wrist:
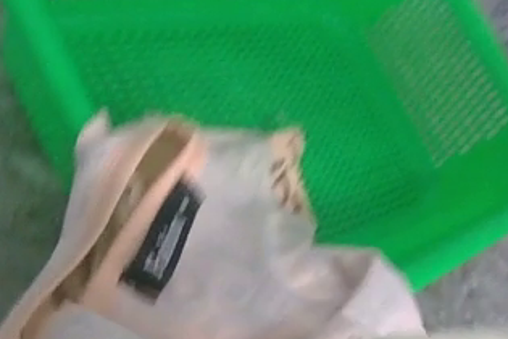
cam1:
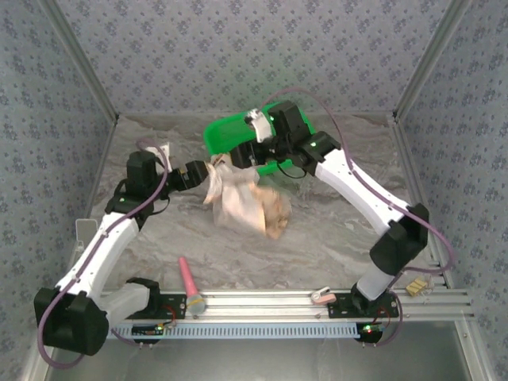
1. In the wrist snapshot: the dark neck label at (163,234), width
1.5 cm
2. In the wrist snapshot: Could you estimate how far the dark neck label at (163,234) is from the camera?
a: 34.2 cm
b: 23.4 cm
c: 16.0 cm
b
